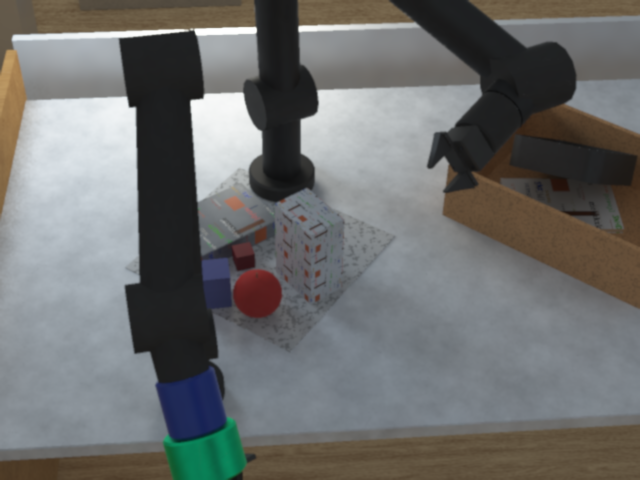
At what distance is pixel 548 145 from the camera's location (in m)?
1.900

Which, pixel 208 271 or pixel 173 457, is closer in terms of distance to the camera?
pixel 173 457

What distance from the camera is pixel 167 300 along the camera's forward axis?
44.50 inches

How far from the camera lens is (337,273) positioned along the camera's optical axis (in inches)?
71.34

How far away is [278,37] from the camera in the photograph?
70.86 inches

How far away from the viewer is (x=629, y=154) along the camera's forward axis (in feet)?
6.545

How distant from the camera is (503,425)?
1645mm

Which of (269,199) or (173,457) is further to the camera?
(269,199)

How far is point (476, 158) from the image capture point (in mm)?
1491

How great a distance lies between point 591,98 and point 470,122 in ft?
2.856

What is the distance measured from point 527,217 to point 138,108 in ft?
2.998

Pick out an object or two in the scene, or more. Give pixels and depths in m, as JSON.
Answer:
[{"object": "bin", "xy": [573, 160], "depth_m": 1.871}, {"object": "box", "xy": [309, 245], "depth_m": 1.724}]

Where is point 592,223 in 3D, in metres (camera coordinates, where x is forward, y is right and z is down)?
(1.959, 0.504, -0.030)

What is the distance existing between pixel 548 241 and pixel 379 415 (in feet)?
1.525

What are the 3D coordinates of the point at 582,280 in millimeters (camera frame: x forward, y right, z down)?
(1864, 462, 71)

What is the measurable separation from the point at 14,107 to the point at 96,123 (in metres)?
0.165

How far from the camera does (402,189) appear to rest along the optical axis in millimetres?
2046

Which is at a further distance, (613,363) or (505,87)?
(613,363)
